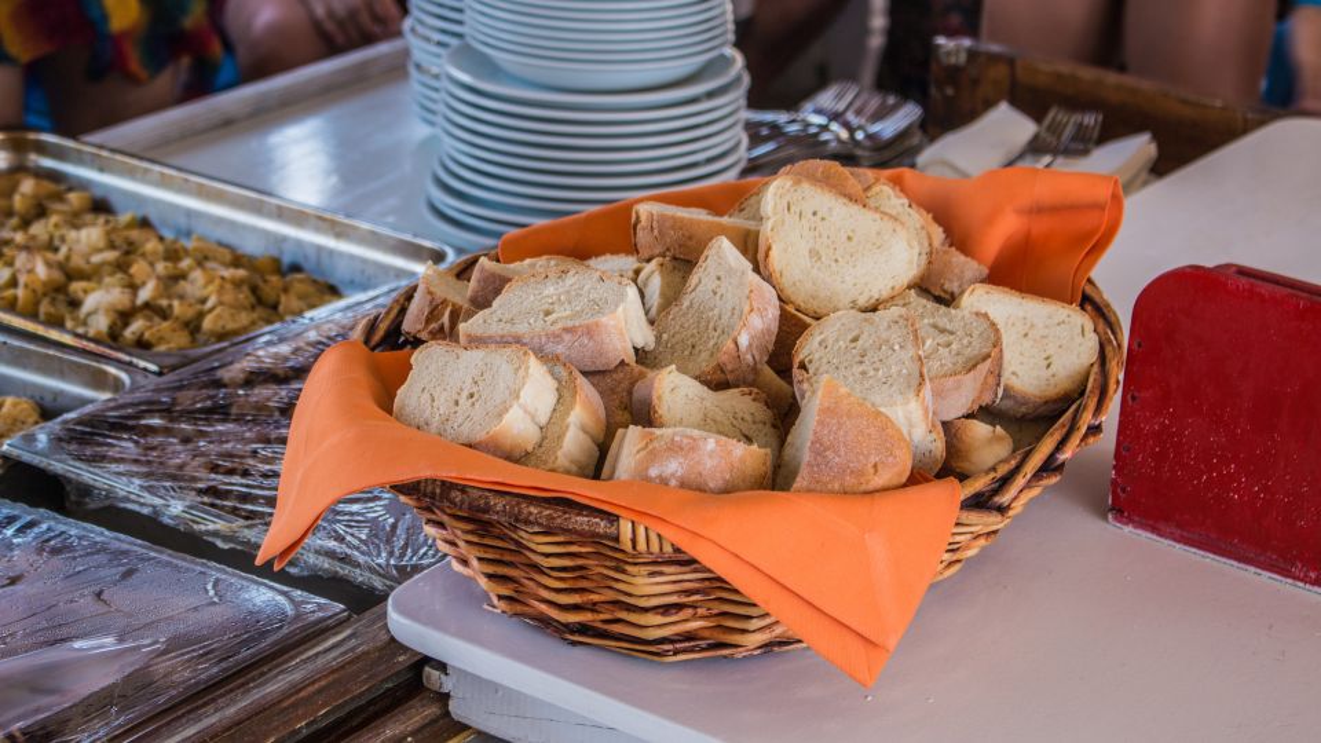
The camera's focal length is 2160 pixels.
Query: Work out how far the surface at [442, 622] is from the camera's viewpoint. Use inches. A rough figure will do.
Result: 44 inches
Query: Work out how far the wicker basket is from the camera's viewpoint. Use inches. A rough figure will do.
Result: 40 inches
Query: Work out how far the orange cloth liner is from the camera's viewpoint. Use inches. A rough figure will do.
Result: 39 inches
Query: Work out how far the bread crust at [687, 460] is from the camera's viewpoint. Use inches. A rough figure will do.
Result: 41 inches
